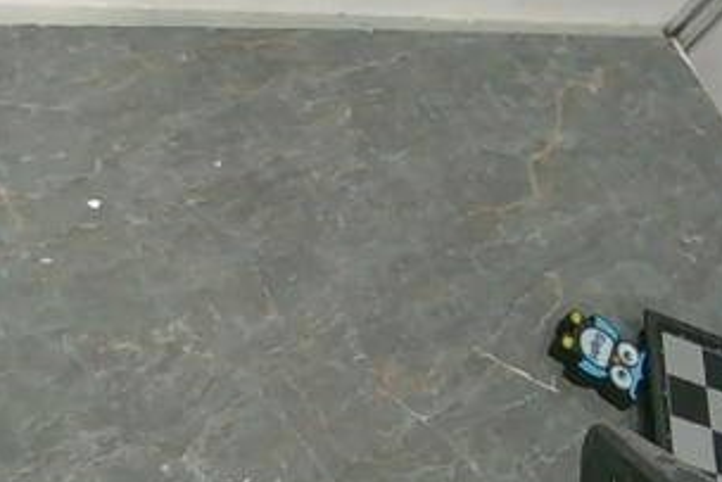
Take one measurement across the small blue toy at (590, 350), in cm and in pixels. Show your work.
True size ~ 7.3 cm
Edge pixels: (554, 331), (642, 378)
Size in the image = sqrt((642 - 554)**2 + (378 - 331)**2) = 100 px
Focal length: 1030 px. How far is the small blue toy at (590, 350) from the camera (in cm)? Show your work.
Depth = focal length * true size / size in the image = 1030 * 7.3 / 100 = 75.2 cm
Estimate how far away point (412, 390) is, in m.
0.673
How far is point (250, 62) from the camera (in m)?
0.765
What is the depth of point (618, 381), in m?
0.725
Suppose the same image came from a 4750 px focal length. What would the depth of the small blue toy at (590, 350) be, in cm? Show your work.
Depth = focal length * true size / size in the image = 4750 * 7.3 / 100 = 346.8 cm
